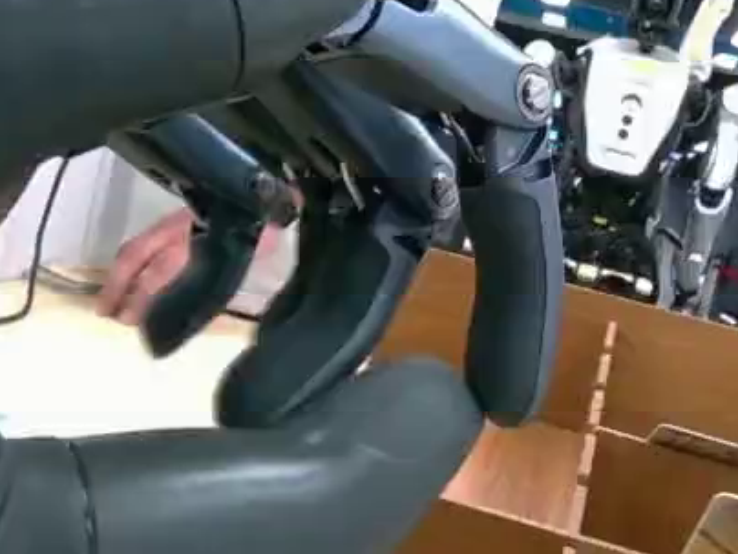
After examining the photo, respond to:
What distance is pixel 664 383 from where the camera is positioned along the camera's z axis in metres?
0.326

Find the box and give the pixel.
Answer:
(689, 421)

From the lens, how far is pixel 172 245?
2.199 feet

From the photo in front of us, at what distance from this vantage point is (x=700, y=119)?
6.634 feet

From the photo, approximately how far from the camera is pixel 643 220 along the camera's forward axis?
82.61 inches

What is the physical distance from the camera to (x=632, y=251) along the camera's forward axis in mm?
2111

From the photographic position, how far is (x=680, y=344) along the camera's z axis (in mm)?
323

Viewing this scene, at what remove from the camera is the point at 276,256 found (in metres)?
0.803

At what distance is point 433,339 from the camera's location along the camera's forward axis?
352 mm

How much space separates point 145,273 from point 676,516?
49.3 cm

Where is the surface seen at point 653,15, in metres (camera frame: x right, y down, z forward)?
(0.779, -0.718, 2.072)

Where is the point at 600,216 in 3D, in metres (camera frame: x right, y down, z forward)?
(0.633, -0.164, 2.109)
